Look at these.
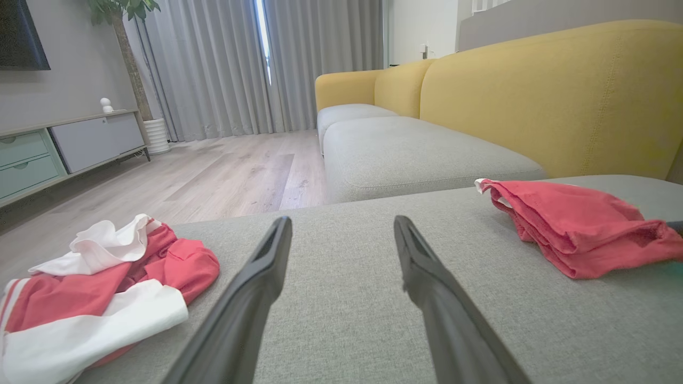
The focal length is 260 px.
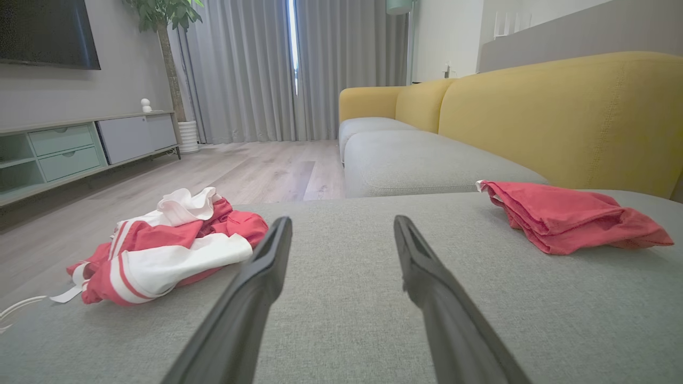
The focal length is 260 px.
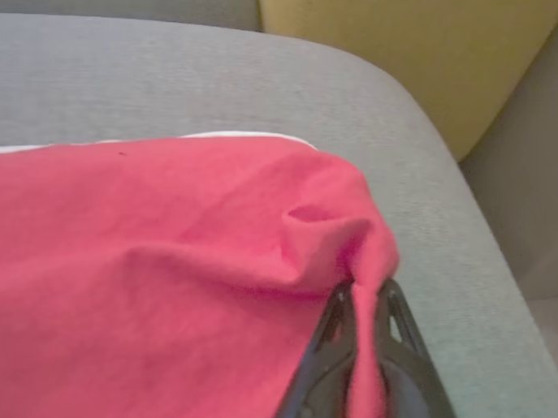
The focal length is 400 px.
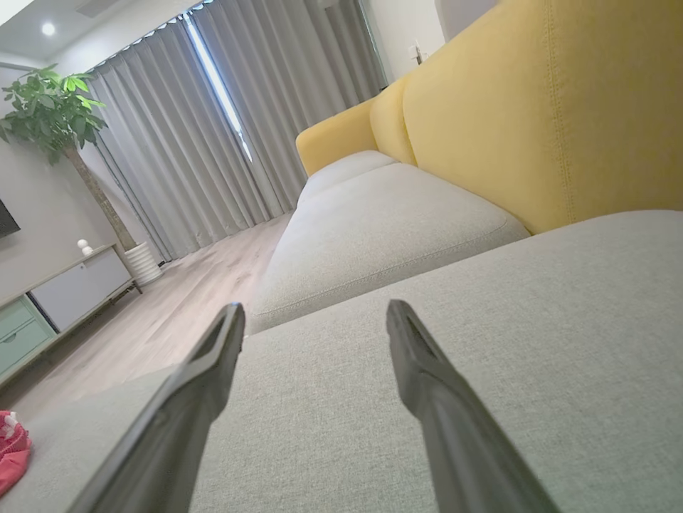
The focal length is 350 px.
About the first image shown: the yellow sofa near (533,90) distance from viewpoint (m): 0.745
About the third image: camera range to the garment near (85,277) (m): 0.140
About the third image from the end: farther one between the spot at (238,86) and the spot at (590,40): spot at (238,86)
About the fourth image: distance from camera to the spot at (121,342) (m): 1.929
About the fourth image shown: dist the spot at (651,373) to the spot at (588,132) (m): 0.423
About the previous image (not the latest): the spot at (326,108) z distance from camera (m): 0.285
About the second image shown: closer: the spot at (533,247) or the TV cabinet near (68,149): spot at (533,247)
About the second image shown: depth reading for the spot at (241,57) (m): 3.346
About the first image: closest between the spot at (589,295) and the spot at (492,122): spot at (589,295)
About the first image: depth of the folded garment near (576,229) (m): 0.240
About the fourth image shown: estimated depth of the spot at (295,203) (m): 3.761
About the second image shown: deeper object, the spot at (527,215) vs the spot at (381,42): spot at (381,42)
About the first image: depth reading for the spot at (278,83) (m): 3.350
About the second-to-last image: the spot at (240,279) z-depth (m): 0.143
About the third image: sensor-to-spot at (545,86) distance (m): 0.449
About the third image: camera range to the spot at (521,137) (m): 0.487
